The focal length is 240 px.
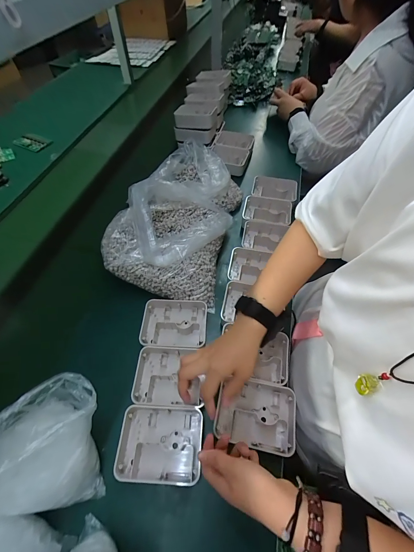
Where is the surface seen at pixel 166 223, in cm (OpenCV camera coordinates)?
(-10.4, -13.6, 63.0)

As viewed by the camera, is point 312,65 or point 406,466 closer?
point 406,466

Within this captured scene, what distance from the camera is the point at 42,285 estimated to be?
651 mm

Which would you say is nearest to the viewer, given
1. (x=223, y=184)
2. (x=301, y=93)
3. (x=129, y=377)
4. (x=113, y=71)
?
(x=129, y=377)

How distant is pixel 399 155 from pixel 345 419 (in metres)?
0.246

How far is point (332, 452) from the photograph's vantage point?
0.333 m

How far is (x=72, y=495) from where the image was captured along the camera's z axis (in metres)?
0.342

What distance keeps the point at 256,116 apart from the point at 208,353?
43.60 inches

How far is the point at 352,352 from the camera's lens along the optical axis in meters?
0.250

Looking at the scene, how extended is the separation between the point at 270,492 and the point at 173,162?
0.758m

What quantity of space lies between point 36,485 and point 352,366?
15.63 inches

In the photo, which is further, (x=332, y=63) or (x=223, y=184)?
(x=332, y=63)

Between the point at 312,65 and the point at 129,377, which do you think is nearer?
the point at 129,377

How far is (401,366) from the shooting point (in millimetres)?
192

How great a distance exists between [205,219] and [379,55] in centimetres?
60.6

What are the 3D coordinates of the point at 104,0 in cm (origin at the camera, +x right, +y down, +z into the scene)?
(-19.6, -52.7, 46.8)

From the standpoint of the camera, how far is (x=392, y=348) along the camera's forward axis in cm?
20.0

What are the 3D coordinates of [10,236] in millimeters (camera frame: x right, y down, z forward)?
(-608, -122, 757)

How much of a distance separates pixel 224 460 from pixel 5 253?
2.773 feet

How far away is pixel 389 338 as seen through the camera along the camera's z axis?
0.664ft

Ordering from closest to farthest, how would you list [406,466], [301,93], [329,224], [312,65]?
[406,466]
[329,224]
[301,93]
[312,65]

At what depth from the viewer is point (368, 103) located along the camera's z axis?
2.189ft

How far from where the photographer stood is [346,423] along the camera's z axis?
240 millimetres
